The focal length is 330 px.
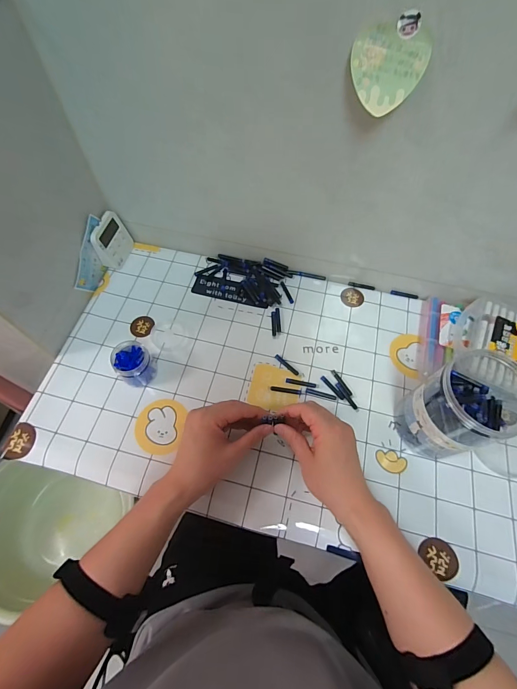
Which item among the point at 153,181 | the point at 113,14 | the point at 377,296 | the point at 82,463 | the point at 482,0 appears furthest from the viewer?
the point at 377,296

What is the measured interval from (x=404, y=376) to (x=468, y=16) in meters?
0.416

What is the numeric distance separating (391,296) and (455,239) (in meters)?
0.141

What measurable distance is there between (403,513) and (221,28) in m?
0.617

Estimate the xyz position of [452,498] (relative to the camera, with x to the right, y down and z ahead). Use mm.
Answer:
(262, 208, 449)

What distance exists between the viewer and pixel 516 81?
0.314 meters

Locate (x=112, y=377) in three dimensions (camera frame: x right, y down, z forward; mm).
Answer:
(-227, 51, 509)

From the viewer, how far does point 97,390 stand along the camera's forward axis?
497mm

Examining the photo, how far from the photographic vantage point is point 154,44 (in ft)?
1.241

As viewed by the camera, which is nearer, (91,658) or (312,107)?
(91,658)

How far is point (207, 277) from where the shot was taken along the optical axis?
1.980 feet

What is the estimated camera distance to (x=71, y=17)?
35.4 centimetres

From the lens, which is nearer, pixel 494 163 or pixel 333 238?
pixel 494 163

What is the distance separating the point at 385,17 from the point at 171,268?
0.449 metres

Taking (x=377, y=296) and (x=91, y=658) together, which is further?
(x=377, y=296)

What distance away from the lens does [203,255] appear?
626mm

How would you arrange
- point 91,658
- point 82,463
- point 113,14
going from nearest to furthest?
1. point 91,658
2. point 113,14
3. point 82,463

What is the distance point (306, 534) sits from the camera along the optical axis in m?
0.428

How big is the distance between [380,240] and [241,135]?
0.858 feet

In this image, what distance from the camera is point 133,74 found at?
40.6 cm

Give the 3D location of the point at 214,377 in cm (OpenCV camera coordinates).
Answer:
(-7.0, 5.2, 51.6)

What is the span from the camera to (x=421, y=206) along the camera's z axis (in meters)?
0.456

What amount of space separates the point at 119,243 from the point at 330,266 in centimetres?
38.6
